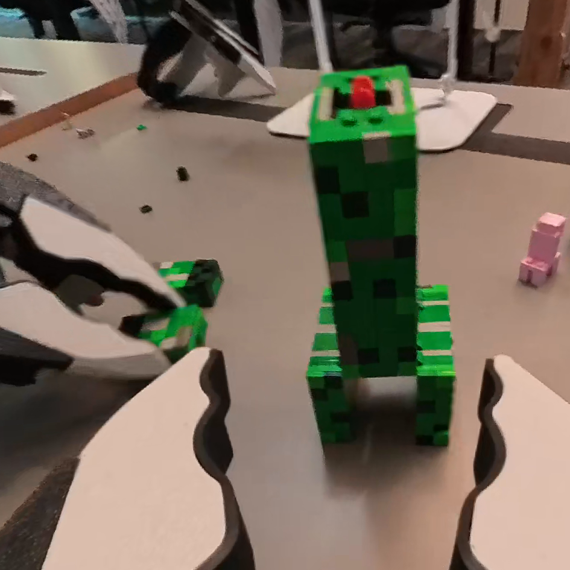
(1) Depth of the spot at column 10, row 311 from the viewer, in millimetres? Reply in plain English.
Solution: The spot at column 10, row 311 has a depth from the camera of 236 mm.
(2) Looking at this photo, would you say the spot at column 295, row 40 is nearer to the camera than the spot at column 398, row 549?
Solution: no
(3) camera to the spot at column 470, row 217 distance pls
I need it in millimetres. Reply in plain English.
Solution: The spot at column 470, row 217 sits 388 mm from the camera.
